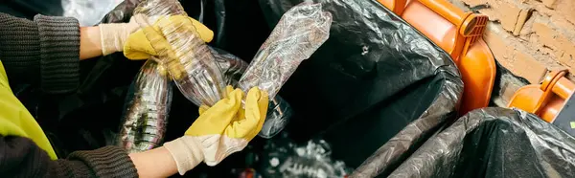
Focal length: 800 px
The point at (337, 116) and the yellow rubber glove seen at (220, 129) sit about 0.42 m from each other.
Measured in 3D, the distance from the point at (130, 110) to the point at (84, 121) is 0.13 m.
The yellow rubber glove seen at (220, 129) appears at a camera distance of 1.42 m.
